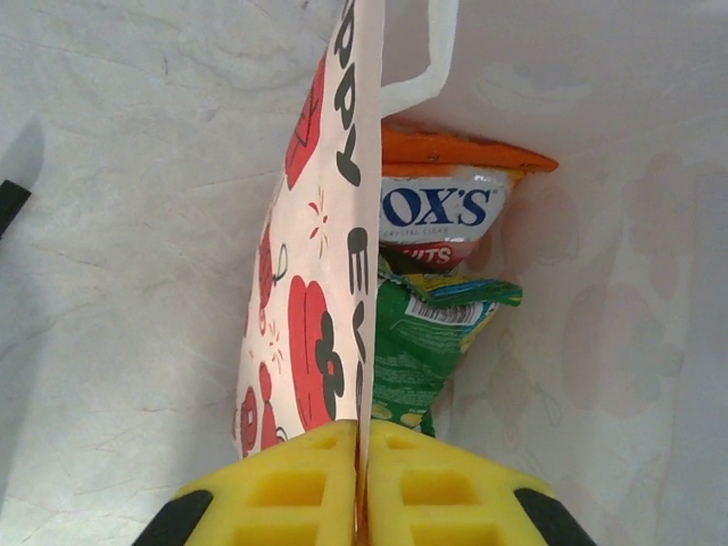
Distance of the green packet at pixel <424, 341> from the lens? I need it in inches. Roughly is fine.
approx. 9 inches
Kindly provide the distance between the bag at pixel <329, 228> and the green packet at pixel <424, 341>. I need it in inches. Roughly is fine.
approx. 5 inches
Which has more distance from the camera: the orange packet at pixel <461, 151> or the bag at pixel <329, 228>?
the orange packet
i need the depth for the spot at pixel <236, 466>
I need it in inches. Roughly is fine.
approx. 3 inches
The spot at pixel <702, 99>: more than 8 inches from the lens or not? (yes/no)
no
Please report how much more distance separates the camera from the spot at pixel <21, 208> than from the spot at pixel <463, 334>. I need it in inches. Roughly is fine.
approx. 2 inches
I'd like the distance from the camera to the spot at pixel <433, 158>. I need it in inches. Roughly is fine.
approx. 8 inches
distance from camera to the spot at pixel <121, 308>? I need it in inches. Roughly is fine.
approx. 12 inches
